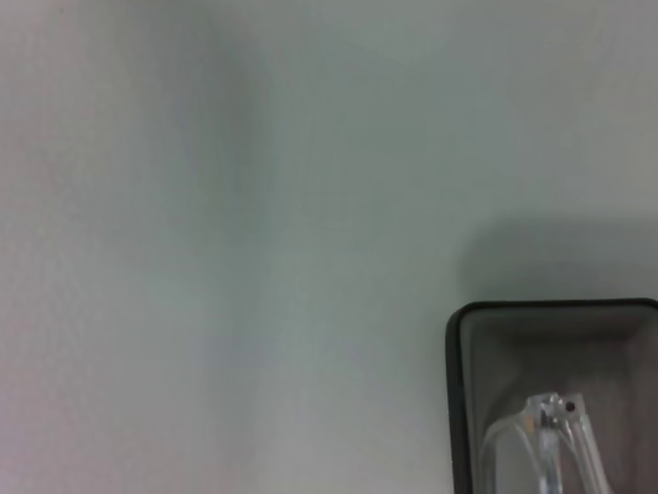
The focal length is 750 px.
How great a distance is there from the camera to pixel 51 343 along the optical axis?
0.228m

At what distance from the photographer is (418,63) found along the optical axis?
0.832 feet

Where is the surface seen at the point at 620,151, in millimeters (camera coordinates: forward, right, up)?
(255, 100, 33)

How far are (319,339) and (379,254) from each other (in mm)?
34

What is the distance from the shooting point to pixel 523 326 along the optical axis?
23.0 cm

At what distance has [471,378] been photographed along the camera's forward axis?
22.6 cm

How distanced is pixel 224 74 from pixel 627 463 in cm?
17.4

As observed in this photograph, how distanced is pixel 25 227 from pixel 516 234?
6.09 inches

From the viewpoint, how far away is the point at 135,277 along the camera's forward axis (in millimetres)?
234

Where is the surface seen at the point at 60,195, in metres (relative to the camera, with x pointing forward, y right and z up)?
(0.236, -0.083, 0.016)

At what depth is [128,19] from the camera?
0.247 m

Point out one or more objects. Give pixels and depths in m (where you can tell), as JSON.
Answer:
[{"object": "case", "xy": [460, 409], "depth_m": 0.225}, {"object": "folded glasses", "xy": [554, 447]}]

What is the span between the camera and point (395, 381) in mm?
236

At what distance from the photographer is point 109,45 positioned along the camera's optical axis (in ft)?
0.804

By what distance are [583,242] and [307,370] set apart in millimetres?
101
